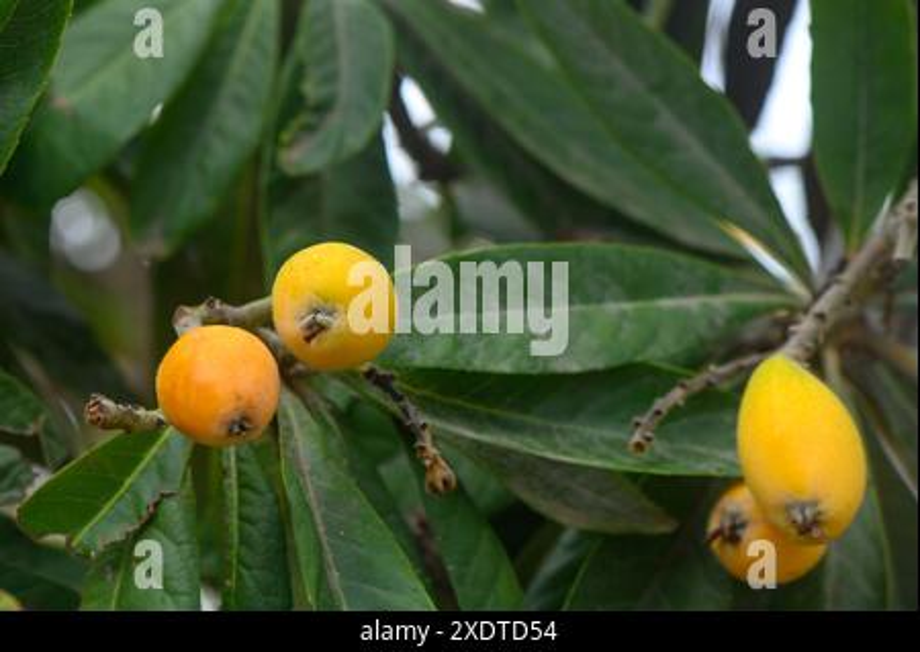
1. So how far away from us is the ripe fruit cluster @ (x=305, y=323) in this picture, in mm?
634 millimeters from the camera.
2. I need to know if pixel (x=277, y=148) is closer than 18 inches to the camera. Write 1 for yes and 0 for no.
0
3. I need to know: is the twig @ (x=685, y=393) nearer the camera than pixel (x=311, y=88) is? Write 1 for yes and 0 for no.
1
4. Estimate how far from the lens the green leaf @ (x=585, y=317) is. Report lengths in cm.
The green leaf @ (x=585, y=317) sits about 74.8 centimeters away.
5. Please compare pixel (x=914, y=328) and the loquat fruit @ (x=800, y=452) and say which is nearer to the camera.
The loquat fruit @ (x=800, y=452) is closer to the camera.
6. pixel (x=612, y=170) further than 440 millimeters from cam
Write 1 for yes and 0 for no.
1
